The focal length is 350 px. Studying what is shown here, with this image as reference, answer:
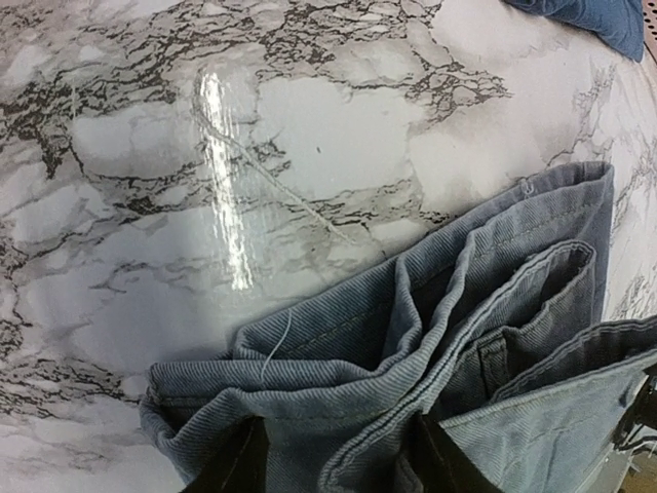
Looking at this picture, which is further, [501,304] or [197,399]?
[501,304]

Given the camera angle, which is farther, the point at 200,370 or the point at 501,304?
the point at 501,304

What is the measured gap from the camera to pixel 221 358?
4.12 inches

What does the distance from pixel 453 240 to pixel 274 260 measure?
0.069m

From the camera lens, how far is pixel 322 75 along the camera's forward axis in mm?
107

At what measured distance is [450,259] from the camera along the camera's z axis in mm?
129

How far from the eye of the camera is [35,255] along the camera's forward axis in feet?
0.250

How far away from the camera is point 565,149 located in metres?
0.172

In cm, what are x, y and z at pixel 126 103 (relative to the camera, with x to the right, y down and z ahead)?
(-6.1, -4.4, 8.3)

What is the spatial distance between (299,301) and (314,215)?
2.9 centimetres

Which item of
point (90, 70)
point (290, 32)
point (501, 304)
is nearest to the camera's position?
point (90, 70)

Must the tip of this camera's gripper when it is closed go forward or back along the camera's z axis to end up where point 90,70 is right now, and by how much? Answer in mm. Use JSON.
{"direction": "back", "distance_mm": 17}

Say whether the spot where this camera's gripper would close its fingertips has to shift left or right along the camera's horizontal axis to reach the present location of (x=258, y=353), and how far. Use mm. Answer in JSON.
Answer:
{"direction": "left", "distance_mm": 25}

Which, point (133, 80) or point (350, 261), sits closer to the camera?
point (133, 80)

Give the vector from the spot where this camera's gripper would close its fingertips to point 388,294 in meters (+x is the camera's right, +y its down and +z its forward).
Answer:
(0.018, -0.039, 0.029)

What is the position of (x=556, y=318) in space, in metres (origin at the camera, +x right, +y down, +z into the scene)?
(0.105, 0.031, 0.140)

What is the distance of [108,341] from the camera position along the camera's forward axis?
0.089 metres

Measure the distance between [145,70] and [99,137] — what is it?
0.024 metres

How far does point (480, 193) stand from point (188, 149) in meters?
0.119

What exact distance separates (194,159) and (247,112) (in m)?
0.022

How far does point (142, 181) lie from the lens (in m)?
0.088

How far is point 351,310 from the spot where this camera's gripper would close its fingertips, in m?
0.042

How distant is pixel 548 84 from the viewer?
16.1 cm

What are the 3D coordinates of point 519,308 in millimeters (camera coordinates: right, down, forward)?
(81, 24, 136)

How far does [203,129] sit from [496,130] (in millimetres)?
127

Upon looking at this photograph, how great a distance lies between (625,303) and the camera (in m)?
0.253

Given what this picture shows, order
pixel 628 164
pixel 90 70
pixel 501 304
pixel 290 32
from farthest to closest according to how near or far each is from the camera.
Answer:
pixel 628 164, pixel 501 304, pixel 290 32, pixel 90 70
